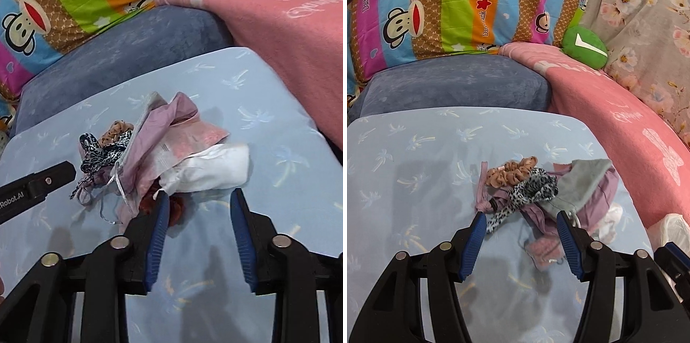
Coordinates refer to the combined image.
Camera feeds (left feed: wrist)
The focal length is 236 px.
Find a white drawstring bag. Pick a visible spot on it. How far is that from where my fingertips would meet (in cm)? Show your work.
Where the fingertips would meet: at (201, 206), depth ≈ 12.9 cm
White drawstring bag: at (217, 167), depth ≈ 21.6 cm
Forward = object depth - fingertip depth = 21.6 - 12.9 = 8.7 cm
Right of the fingertips ≈ 1.6 cm
Down from the fingertips ≈ -1.3 cm
Total distance = sqrt(forward^2 + right^2 + down^2) = sqrt(8.7^2 + 1.6^2 + (-1.3)^2) = 8.9 cm
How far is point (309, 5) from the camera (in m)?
0.385
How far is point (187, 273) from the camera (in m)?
0.190
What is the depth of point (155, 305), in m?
0.174
